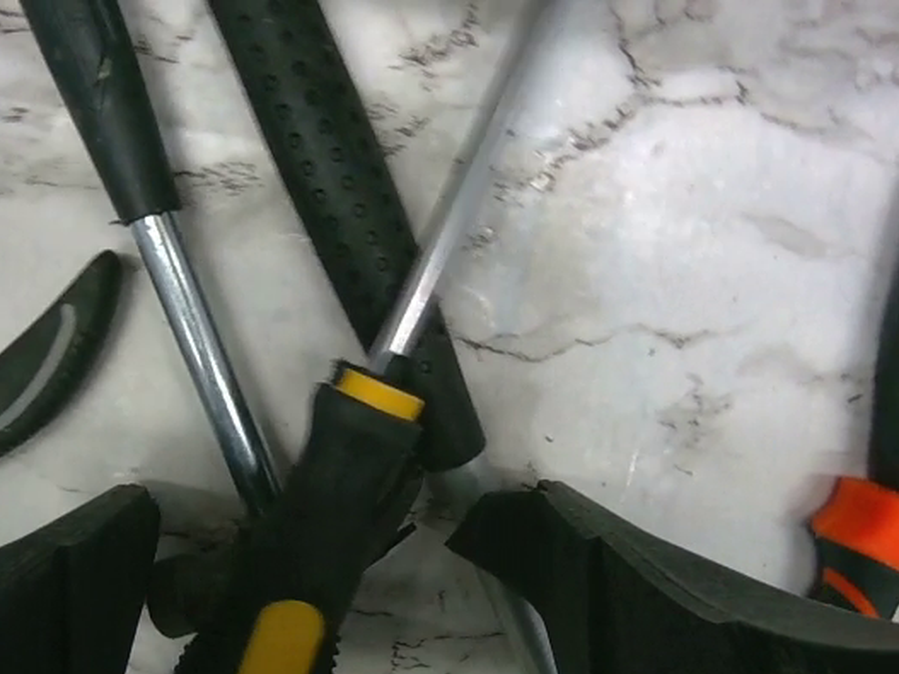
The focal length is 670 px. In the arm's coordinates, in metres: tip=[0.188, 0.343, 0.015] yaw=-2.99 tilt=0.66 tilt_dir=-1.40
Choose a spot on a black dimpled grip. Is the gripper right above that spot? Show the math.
Black dimpled grip: pixel (304, 98)
Going straight down, the gripper lands at: (340, 501)
Gap right in the picture ≈ -0.005 m
Gap up in the picture ≈ 0.081 m
Picture right, in the arm's axes = (cos(yaw), sin(yaw)) = (cos(-2.99), sin(-2.99)) = (-0.989, -0.151)
Picture up, in the arm's axes = (-sin(yaw), cos(yaw)) = (0.151, -0.989)
Move = gap right × picture right + gap up × picture up = -0.005 × (-0.989, -0.151) + 0.081 × (0.151, -0.989) = (0.017, -0.079) m
Target = tip + move = (0.188, 0.343) + (0.017, -0.079) = (0.205, 0.264) m
Distance to move = √(0.017² + (-0.079)²) = 0.081 m
Lined up (within 0.02 m)? 0.081 ≥ 0.02, so no
